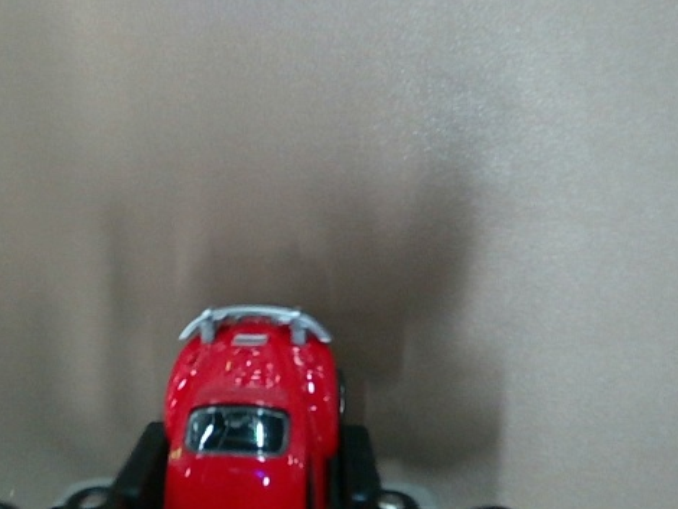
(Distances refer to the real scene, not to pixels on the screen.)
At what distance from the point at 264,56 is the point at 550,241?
8.7 centimetres

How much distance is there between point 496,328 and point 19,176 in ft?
0.45

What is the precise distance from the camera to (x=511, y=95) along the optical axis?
14.1 cm

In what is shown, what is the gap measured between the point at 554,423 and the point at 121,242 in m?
0.13

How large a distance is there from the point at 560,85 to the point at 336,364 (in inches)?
3.56

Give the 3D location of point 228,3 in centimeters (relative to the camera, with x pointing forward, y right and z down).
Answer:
(14.2, -2.9, -6.5)

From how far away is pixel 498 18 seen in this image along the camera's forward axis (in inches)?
5.47

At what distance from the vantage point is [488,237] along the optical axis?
14.6cm

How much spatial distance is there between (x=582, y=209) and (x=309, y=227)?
69 millimetres

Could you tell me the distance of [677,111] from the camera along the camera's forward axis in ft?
0.46

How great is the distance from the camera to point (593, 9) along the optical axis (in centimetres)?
13.8

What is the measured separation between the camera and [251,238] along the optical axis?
0.15 metres

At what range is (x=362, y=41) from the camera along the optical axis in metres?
0.14

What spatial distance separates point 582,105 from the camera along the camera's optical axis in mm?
140

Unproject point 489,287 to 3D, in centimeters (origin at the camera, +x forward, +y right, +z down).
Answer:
(14.7, 3.9, 0.9)

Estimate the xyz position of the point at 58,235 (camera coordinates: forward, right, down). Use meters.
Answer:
(0.152, -0.079, -0.005)

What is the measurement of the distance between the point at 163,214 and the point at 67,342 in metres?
0.05

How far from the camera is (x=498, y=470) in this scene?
0.503 feet
